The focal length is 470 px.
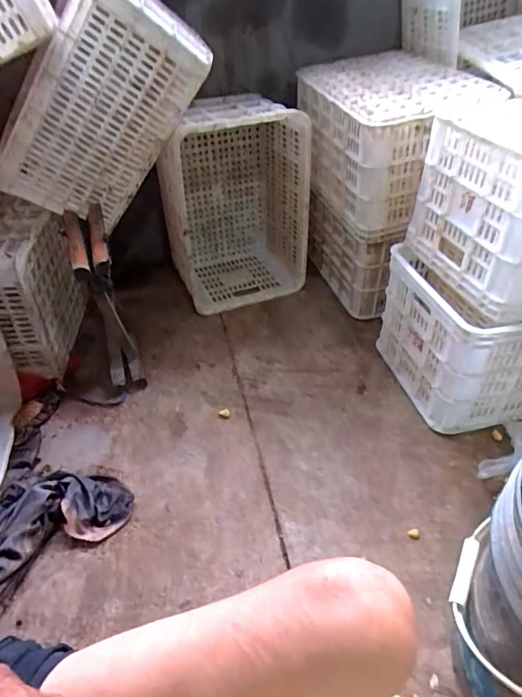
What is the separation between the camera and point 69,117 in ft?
3.450

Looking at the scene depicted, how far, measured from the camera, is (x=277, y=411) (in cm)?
110.9

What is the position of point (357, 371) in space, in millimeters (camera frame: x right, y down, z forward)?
(236, 56, 1140)

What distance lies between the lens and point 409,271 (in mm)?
1040

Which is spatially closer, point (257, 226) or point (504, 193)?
point (504, 193)

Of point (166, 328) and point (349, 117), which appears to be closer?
point (349, 117)

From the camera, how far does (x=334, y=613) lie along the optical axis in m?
0.304

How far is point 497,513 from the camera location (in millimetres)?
521

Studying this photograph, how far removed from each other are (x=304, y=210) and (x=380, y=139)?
382 millimetres

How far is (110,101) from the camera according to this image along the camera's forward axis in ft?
3.417

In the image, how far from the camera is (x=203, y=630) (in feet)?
1.060

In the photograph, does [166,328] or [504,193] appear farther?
[166,328]

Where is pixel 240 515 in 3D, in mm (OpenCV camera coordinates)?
(-38, 312, 876)

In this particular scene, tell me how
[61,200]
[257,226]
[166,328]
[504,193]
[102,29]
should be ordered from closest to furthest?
1. [504,193]
2. [102,29]
3. [61,200]
4. [166,328]
5. [257,226]

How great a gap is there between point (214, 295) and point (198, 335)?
17.7 cm

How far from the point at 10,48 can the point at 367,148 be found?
0.773 meters

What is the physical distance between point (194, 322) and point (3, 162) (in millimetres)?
616

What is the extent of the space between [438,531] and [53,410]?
88.0 cm

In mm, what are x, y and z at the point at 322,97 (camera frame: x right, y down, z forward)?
(160, -648, 1203)

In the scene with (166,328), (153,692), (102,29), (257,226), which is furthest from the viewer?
(257,226)

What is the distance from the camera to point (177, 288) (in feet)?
5.046

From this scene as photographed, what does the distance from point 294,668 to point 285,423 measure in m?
0.794

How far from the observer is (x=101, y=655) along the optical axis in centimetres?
34.2
